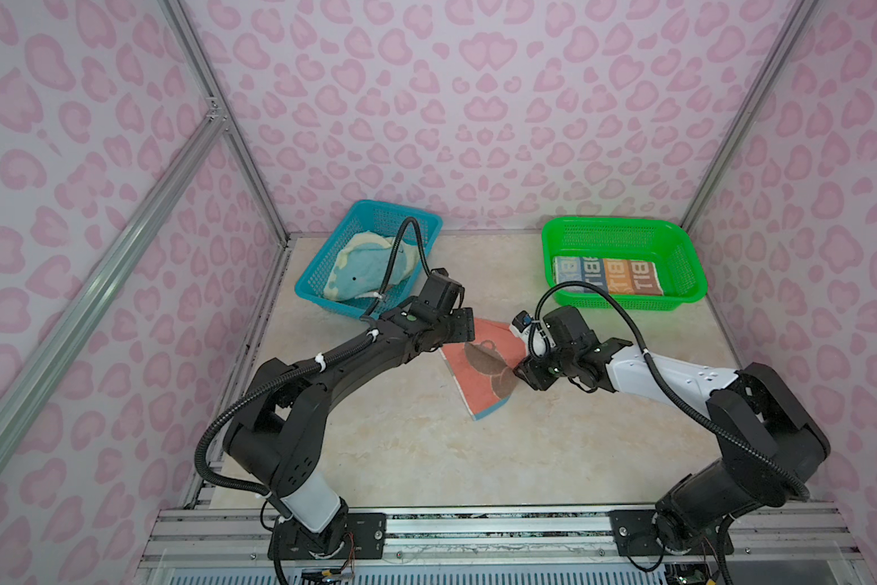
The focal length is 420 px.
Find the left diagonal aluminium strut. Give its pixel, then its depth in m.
(39, 367), 0.535 m
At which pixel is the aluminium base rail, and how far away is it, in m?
(187, 534), 0.760 m
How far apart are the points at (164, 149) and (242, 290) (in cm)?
39.8
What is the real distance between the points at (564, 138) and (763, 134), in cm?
43.0
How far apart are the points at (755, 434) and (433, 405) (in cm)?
60.5
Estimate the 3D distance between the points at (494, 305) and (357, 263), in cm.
37.2
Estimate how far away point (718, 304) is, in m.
1.122
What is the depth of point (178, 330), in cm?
84.4
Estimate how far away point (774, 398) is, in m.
0.471
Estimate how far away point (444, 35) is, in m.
0.868
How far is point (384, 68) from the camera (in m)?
0.916
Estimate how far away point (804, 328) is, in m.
0.855
